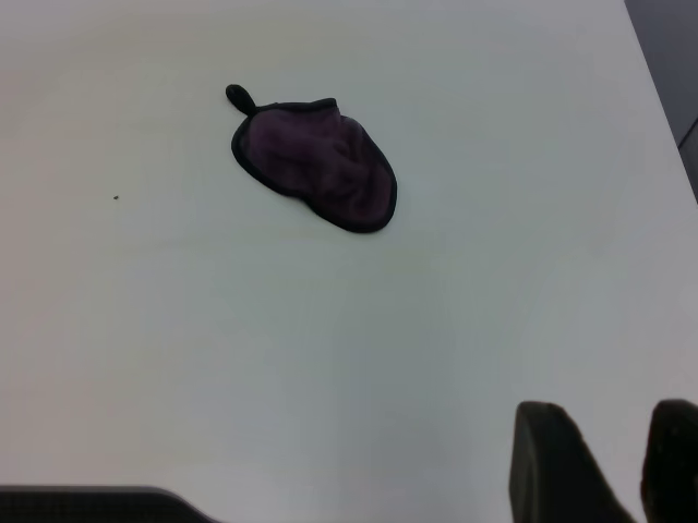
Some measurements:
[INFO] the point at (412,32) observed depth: 28.3 in
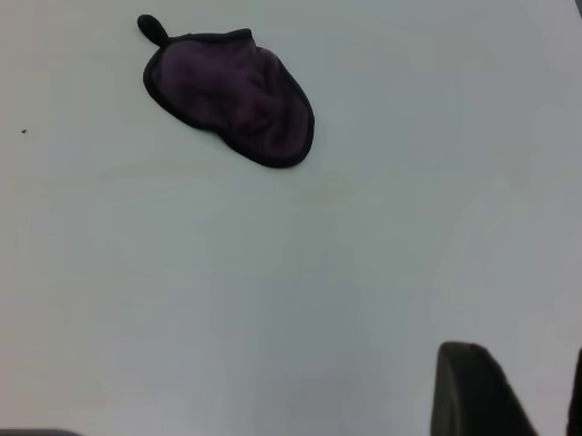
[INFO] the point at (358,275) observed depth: 21.0 in
